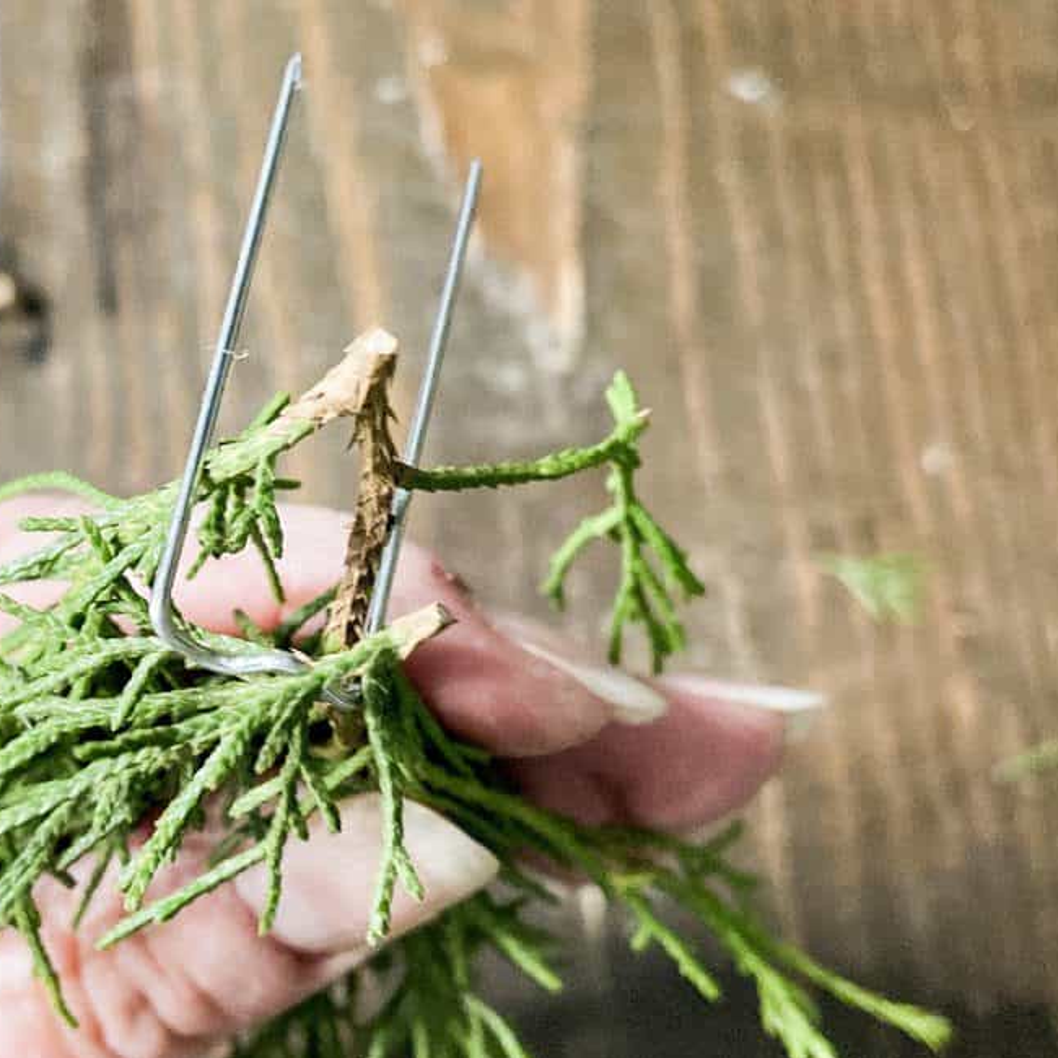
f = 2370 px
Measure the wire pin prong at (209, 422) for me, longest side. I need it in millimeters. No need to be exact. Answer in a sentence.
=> My estimate is 43mm.
